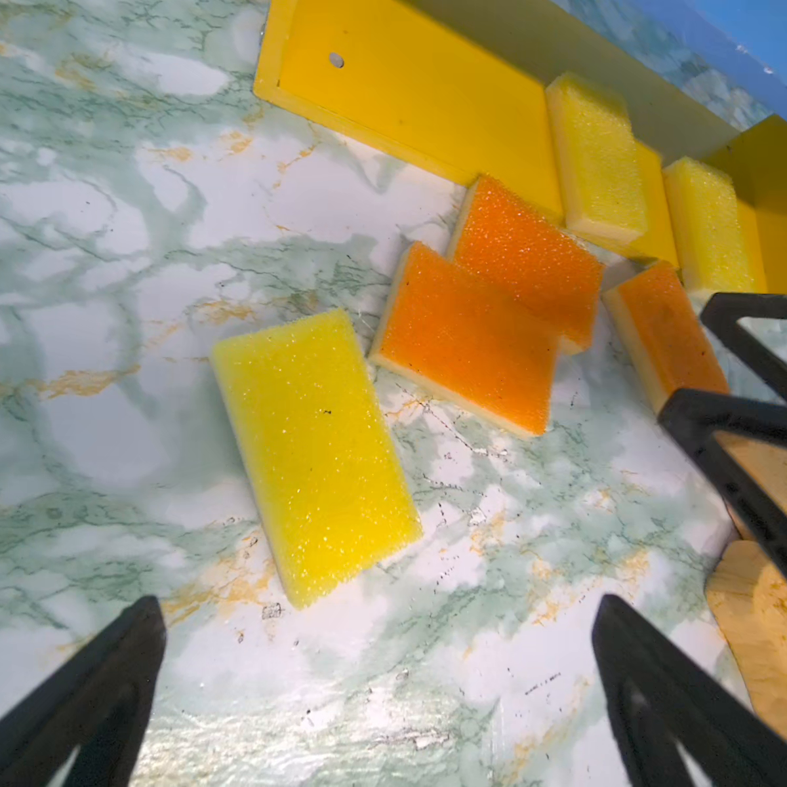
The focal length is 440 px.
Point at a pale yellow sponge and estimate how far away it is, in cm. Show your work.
Position in the image: (298, 395)
Edge pixels: (249, 478), (388, 433)
Span in the image = √((388 - 249)² + (478 - 433)²) = 146 px
Actual span ≈ 7.1 cm
Depth = focal length × actual span / span in the image = 440 × 7.1 / 146 = 21.4 cm
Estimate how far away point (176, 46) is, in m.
0.245
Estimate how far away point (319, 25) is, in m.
0.273
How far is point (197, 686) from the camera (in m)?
0.189
